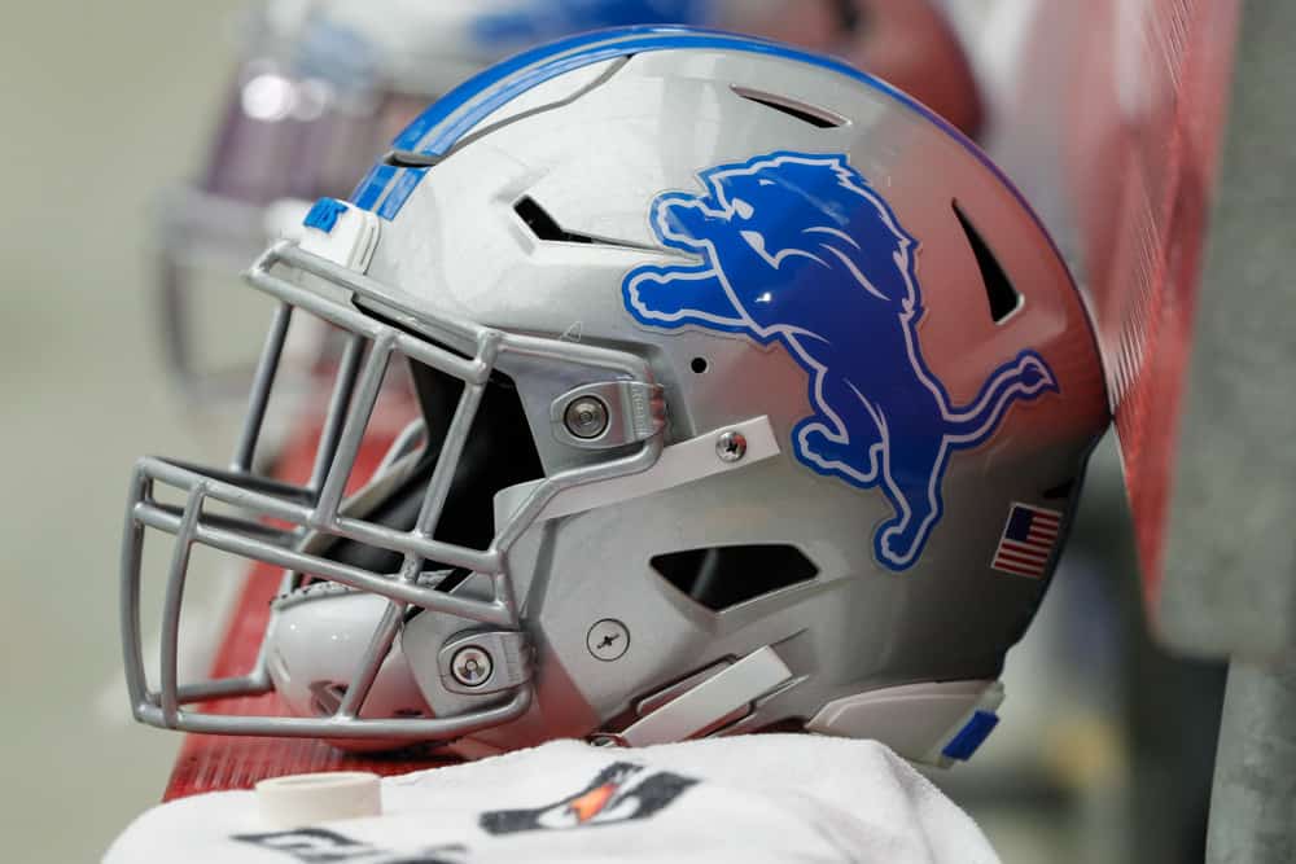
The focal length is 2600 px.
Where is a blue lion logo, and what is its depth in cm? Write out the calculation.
Position in the image: (828, 324)
Edge pixels: (704, 172), (945, 468)
Apparent size = sqrt((945 - 704)^2 + (468 - 172)^2) = 382 px
Physical size ≈ 13.2 cm
Distance = focal length * physical size / apparent size = 2600 * 13.2 / 382 = 89.8 cm
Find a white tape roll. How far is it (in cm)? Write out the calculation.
Position in the image: (318, 798)
Edge pixels: (257, 803), (381, 792)
Apparent size = sqrt((381 - 257)^2 + (803 - 792)^2) = 124 px
Physical size ≈ 4.0 cm
Distance = focal length * physical size / apparent size = 2600 * 4.0 / 124 = 83.9 cm
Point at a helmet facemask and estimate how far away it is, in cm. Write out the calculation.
Position in the image: (382, 511)
Edge pixels: (134, 705), (557, 340)
Apparent size = sqrt((557 - 134)^2 + (705 - 340)^2) = 559 px
Physical size ≈ 19.6 cm
Distance = focal length * physical size / apparent size = 2600 * 19.6 / 559 = 91.2 cm
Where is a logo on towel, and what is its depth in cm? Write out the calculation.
Position in the image: (598, 801)
Edge pixels: (484, 829), (696, 780)
Apparent size = sqrt((696 - 484)^2 + (829 - 780)^2) = 218 px
Physical size ≈ 6.8 cm
Distance = focal length * physical size / apparent size = 2600 * 6.8 / 218 = 81.1 cm
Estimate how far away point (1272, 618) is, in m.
0.745
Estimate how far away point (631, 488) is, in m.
0.898
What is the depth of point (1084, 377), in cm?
94.7
